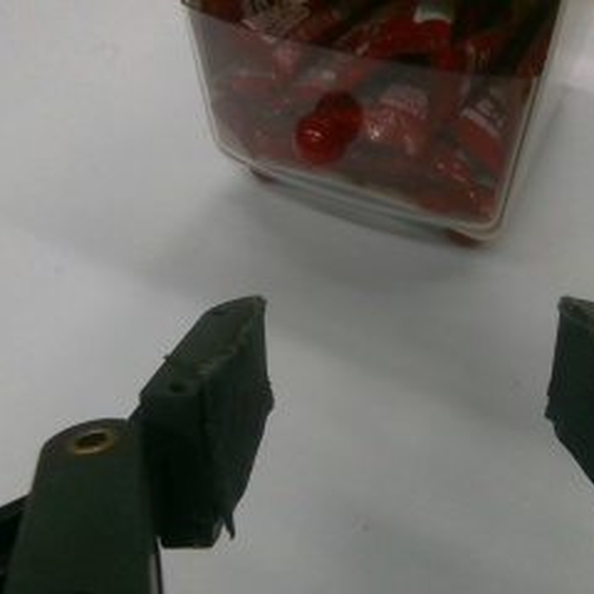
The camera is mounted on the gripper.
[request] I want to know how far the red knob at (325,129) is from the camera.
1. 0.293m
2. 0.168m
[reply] 2. 0.168m
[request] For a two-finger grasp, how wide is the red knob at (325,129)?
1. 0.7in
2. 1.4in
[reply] 1. 0.7in
